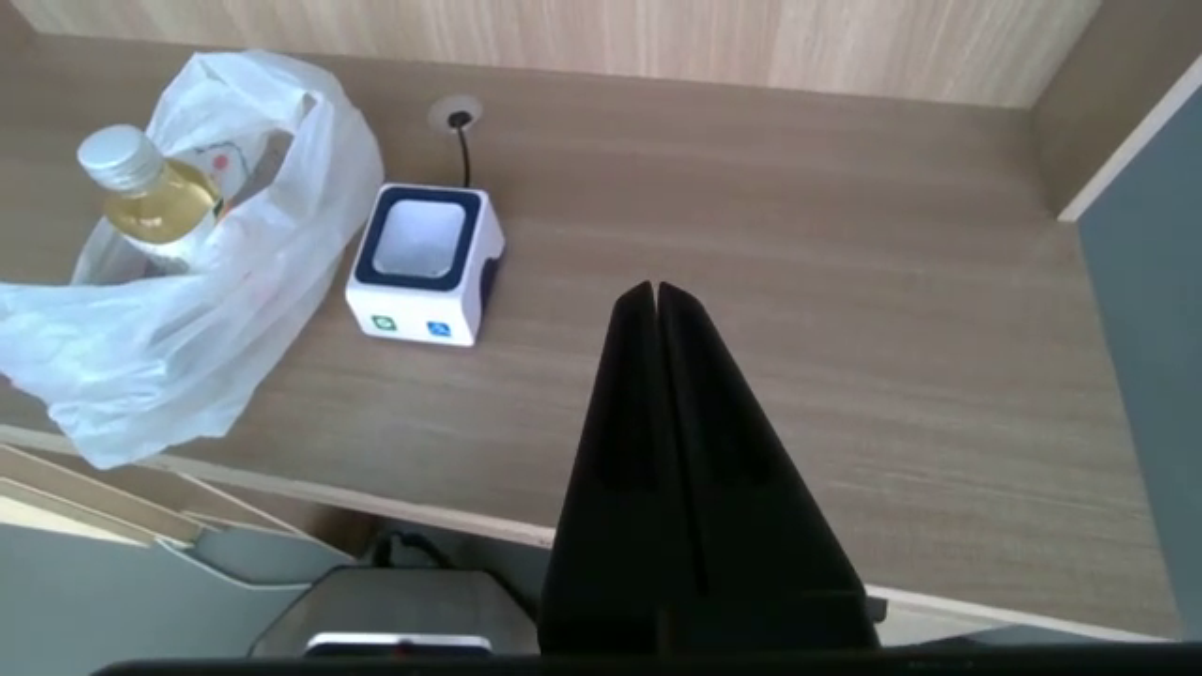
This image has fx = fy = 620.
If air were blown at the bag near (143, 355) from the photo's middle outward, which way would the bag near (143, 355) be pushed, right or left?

Left

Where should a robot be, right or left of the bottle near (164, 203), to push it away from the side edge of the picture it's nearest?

Left

